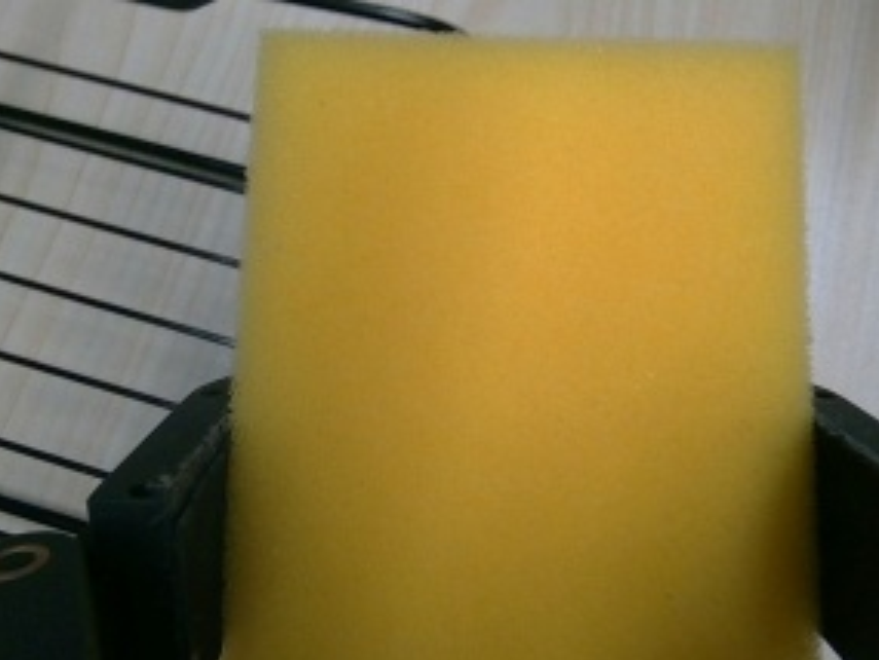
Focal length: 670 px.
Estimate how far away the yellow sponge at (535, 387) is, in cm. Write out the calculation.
True span: about 6.5 cm
Opposite edges: (239, 387), (806, 387)
Span in the image = 806 - 239 = 567 px
Depth = focal length * true span / span in the image = 670 * 6.5 / 567 = 7.7 cm
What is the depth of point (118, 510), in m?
0.064
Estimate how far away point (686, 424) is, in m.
0.075
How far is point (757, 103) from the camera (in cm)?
7.7
